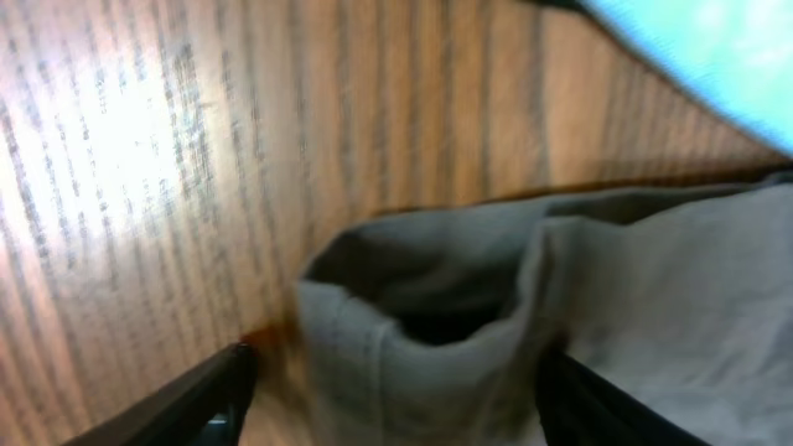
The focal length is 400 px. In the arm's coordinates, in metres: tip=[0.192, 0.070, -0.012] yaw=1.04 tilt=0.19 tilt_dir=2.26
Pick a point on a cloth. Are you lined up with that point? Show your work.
Cloth: pixel (642, 271)
Going straight down, the gripper lands at: (393, 366)
Offset right in the image ≈ 0.051 m
Offset up in the image ≈ 0.026 m
Image right, in the arm's axes = (cos(yaw), sin(yaw)) = (cos(1.04), sin(1.04)) = (0.506, 0.862)
Image up, in the arm's axes = (-sin(yaw), cos(yaw)) = (-0.862, 0.506)
Move = offset right * image right + offset up * image up = 0.051 * (0.506, 0.862) + 0.026 * (-0.862, 0.506) = (0.003, 0.057) m
Goal = tip + move = (0.192, 0.070) + (0.003, 0.057) = (0.195, 0.127) m
Distance to move = sqrt(0.003^2 + 0.057^2) = 0.057 m
Lined up (within 0.02 m)? 0.057 >= 0.02, so no
